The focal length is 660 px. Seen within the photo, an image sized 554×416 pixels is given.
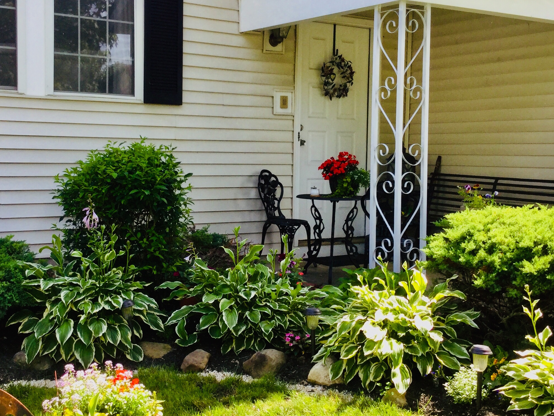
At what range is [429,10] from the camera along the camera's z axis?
197 inches

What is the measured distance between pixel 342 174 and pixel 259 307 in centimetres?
179

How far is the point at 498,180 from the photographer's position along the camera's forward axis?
725cm

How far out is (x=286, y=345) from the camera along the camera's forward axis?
14.2 feet

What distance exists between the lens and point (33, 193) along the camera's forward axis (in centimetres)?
522

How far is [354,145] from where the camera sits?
718cm

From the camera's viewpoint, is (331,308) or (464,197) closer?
(331,308)

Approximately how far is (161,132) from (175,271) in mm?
1584

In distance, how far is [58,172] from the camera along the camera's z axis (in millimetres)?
5307

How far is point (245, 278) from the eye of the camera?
4.49 meters

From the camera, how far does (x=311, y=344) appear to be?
168 inches

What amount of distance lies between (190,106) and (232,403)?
316 centimetres

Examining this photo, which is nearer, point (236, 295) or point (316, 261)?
point (236, 295)

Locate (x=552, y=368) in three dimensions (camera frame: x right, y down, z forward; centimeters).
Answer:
(133, 77, 334)

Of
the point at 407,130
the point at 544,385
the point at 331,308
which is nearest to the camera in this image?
the point at 544,385

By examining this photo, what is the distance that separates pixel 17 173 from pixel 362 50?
396cm

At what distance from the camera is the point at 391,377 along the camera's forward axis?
3713 millimetres

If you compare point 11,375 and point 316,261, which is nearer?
point 11,375

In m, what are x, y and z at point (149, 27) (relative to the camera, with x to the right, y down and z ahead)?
(-1.11, -1.56, 5.63)

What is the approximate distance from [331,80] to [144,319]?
3.61 m

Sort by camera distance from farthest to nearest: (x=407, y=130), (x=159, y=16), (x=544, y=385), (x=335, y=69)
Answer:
(x=407, y=130) > (x=335, y=69) > (x=159, y=16) > (x=544, y=385)

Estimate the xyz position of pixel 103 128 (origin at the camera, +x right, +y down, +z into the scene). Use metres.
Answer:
(-1.48, -0.67, 5.53)

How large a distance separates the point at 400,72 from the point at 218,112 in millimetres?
1905
